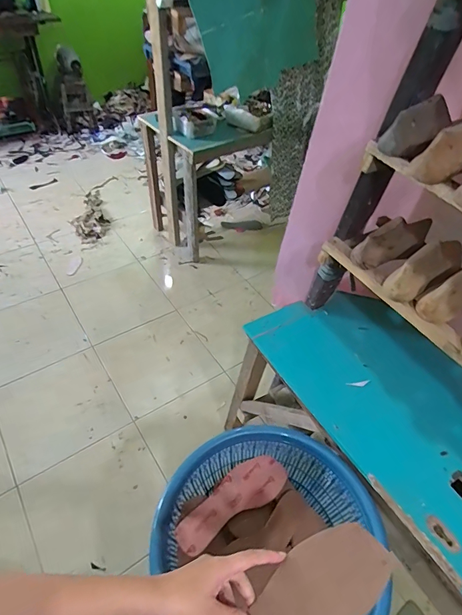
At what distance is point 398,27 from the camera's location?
1.871 feet

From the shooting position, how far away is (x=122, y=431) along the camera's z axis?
1.308m

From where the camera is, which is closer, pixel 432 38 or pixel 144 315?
pixel 432 38

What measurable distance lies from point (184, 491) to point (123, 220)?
5.598 ft

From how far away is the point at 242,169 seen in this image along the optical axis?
8.210 ft

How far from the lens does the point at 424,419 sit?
2.541 feet

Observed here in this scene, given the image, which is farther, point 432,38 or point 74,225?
point 74,225

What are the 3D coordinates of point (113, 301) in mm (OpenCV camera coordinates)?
(-545, -29, 1745)

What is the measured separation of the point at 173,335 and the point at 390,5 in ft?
4.174

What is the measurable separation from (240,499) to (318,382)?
0.287 metres

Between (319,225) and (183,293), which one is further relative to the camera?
(183,293)

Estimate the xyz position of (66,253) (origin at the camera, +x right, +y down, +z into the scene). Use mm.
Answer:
(-831, -271, 1895)

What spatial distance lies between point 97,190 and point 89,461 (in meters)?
1.640

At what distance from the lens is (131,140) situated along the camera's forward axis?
2.626 meters

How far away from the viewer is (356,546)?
1.464 feet

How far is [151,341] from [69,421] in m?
0.423

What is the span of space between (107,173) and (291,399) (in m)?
1.948

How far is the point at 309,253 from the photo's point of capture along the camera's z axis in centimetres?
91.0

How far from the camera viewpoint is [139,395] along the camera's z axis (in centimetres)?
140.0

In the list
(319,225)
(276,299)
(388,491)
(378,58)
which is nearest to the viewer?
(378,58)

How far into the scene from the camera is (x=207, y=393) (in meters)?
1.416

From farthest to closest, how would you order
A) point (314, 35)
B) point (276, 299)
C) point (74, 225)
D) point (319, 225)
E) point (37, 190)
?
point (37, 190) > point (74, 225) > point (314, 35) > point (276, 299) > point (319, 225)

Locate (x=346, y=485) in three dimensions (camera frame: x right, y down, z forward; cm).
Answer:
(22.1, 34.3, 72.0)
